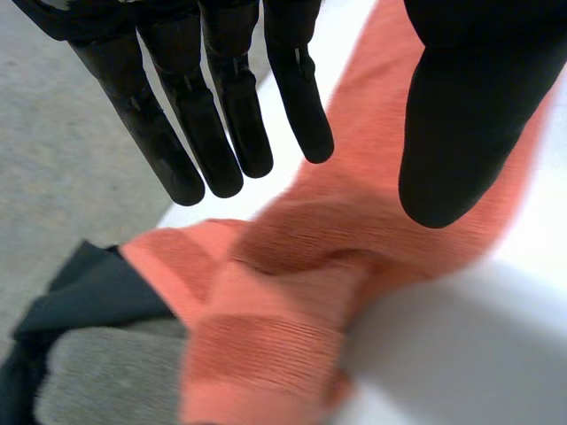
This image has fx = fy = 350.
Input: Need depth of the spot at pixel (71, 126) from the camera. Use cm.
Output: 56.2 cm
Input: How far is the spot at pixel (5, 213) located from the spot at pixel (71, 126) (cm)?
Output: 17.0 cm
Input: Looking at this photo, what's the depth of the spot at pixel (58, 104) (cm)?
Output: 54.7 cm
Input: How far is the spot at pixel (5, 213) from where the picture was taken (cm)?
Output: 54.0 cm
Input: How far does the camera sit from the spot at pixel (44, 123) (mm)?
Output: 543 mm
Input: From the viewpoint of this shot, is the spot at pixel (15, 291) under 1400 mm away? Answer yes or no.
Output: yes
